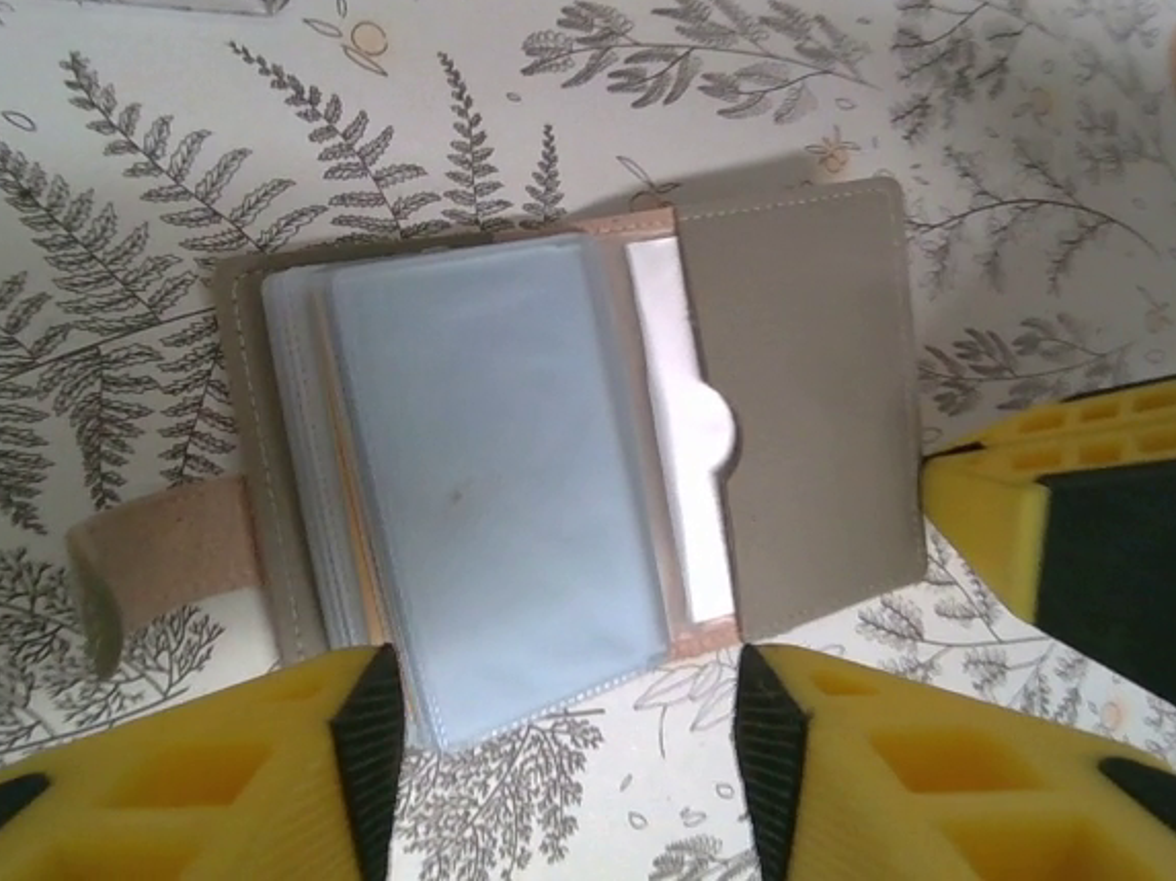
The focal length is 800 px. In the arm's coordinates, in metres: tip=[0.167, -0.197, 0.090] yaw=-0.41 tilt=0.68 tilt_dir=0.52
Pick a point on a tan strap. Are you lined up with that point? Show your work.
Tan strap: pixel (167, 551)
Going straight down, the gripper lands at: (418, 596)
Gap right in the image: about -0.043 m
Gap up in the image: about 0.009 m
Image right, in the arm's axes = (cos(yaw), sin(yaw)) = (cos(-0.41), sin(-0.41)) = (0.917, -0.399)
Image up, in the arm's axes = (-sin(yaw), cos(yaw)) = (0.399, 0.917)
Move = gap right * image right + gap up * image up = -0.043 * (0.917, -0.399) + 0.009 * (0.399, 0.917) = (-0.036, 0.025) m
Target = tip + move = (0.167, -0.197) + (-0.036, 0.025) = (0.131, -0.172) m
Distance to move = sqrt((-0.036)^2 + 0.025^2) = 0.044 m
Lined up (within 0.02 m)? 0.044 >= 0.02, so no
